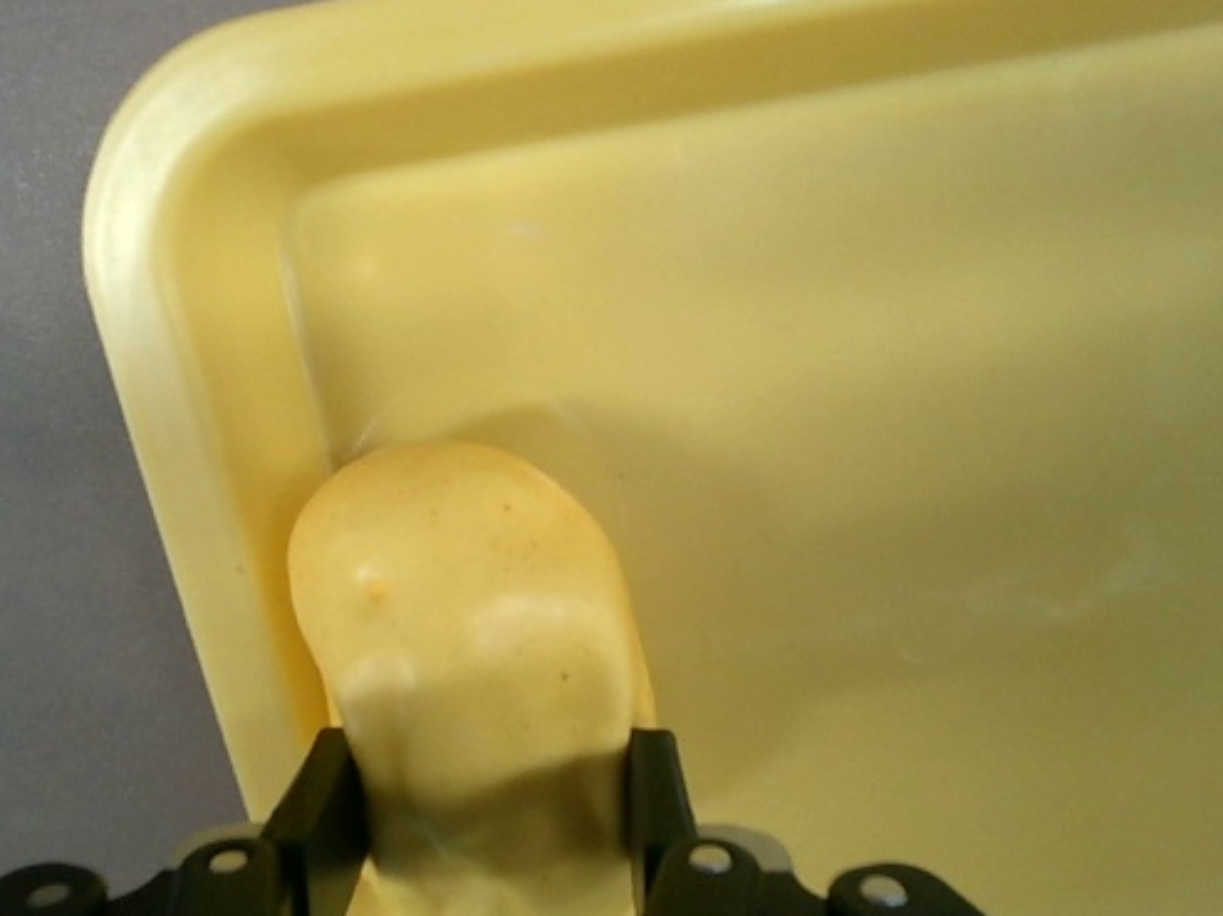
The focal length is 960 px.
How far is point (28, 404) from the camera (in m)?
0.191
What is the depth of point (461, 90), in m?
0.158
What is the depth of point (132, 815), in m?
0.216
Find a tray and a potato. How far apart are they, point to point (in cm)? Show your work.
Tray: at (882, 246), depth ≈ 18.2 cm
Potato: at (459, 592), depth ≈ 15.5 cm
Offset across the image ≈ 9.9 cm
Depth offset = 18.2 − 15.5 = 2.7 cm
Straight-line distance = √(offset across the image² + depth offset²) = √(9.9² + 2.7²) = 10.3 cm
